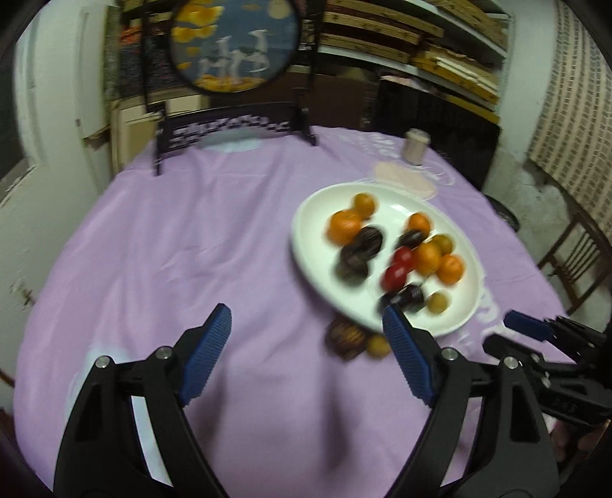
foreground pick, the red tomato near column 395, row 277 vs the spot at pixel column 264, row 236: red tomato near column 395, row 277
viewer distance to the white oval plate near column 306, row 249 (inches): 10.0
additional distance the spot at pixel column 478, row 149 beyond the spot at pixel column 219, row 408 (inches): 39.9
distance from camera to the spot at pixel column 268, row 99 (inches): 41.2
farther from camera (the spot at pixel column 460, row 91 vs the spot at pixel column 259, row 166): spot at pixel column 460, row 91
